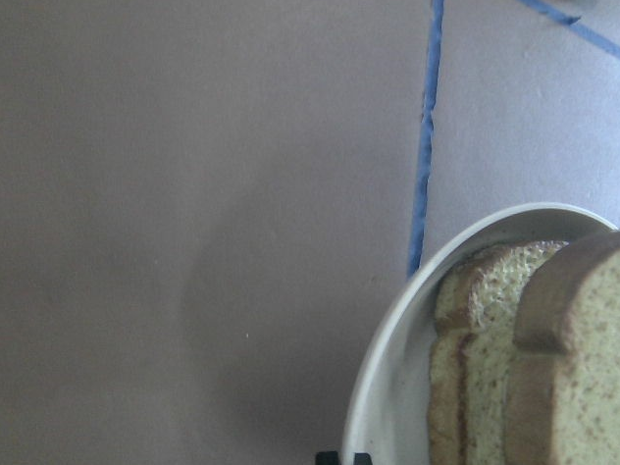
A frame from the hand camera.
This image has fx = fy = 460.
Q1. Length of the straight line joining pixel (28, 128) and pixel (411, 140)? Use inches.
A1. 7.7 in

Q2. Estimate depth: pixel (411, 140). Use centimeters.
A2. 27.4 cm

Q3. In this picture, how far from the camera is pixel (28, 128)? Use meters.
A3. 0.183 m

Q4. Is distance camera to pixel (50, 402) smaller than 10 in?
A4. Yes

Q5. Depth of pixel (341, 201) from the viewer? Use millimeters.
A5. 248 mm

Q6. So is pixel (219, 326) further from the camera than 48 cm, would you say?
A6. No

